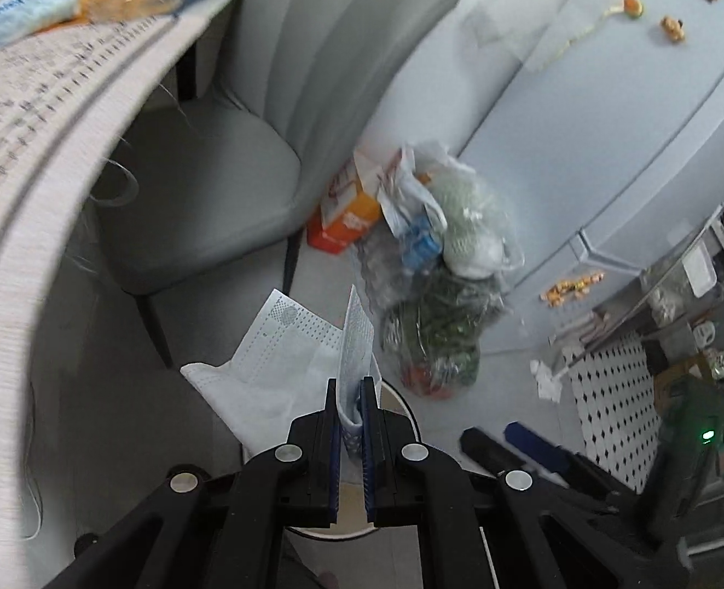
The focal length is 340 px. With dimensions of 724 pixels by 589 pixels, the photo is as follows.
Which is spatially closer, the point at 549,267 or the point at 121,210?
the point at 121,210

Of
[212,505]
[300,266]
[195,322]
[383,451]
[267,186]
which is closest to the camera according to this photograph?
[212,505]

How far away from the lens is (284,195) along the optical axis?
1.806 feet

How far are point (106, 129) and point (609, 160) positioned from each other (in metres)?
0.802

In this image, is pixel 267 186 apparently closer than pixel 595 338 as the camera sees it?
Yes

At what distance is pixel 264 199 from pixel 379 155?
59.7cm

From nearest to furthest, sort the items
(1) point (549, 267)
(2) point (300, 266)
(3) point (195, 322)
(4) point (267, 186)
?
(4) point (267, 186)
(1) point (549, 267)
(3) point (195, 322)
(2) point (300, 266)

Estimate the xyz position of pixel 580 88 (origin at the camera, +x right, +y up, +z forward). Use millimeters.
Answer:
(517, 482, 551)

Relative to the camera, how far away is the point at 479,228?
0.748m

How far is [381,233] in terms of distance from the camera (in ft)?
3.240

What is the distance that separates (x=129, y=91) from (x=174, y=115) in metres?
0.546

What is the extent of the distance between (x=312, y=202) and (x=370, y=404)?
0.491 meters

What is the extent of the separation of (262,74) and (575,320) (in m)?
1.250

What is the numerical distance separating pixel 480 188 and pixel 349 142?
0.443 metres

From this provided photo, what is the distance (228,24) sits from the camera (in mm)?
507

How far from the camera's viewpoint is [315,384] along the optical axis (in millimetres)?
158

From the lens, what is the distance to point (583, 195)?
607 millimetres

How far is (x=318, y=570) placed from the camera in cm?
62.5

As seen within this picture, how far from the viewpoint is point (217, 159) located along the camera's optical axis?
1.760ft

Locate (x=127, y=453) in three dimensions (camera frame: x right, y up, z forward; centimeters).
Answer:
(-55.5, -37.8, 59.1)

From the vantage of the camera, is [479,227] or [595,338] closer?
[479,227]

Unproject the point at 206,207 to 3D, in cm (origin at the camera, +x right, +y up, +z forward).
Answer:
(-24.3, 13.8, 47.8)

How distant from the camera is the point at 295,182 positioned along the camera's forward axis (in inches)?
22.69
